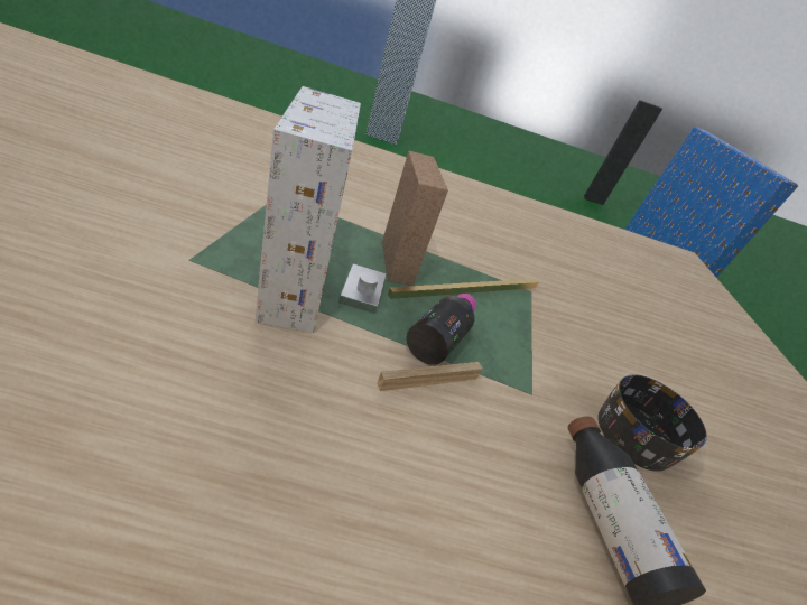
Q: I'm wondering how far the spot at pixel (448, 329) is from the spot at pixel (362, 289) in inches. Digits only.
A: 5.2
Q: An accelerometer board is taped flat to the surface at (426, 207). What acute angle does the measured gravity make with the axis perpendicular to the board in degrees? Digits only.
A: 90
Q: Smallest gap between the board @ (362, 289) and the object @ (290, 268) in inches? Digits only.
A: 0.9
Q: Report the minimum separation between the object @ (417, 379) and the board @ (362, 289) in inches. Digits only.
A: 4.3
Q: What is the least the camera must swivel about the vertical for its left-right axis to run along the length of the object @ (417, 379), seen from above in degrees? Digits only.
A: 21
